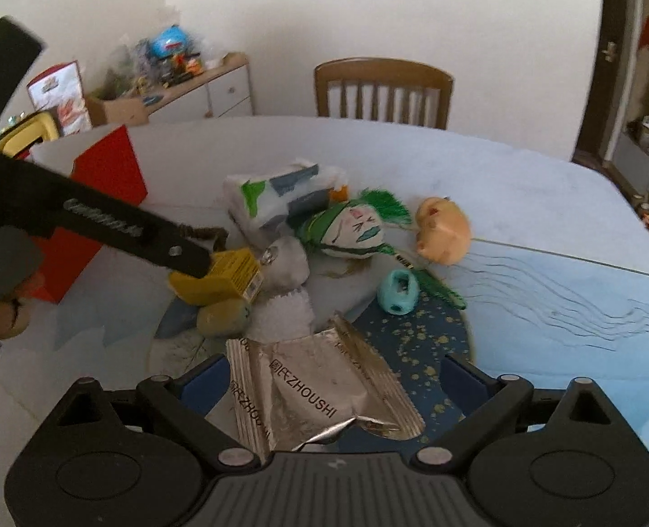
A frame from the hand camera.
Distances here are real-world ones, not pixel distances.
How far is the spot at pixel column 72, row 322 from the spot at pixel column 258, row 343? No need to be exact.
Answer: 21 cm.
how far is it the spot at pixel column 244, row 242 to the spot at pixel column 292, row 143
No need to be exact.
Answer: 23 cm.
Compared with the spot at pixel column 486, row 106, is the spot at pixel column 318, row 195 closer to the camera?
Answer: Yep.
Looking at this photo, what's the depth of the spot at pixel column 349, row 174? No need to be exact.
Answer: 41 cm.
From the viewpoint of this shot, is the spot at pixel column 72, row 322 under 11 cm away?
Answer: Nope.
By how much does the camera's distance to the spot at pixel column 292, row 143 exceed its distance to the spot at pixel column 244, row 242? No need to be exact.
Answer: 16 cm.
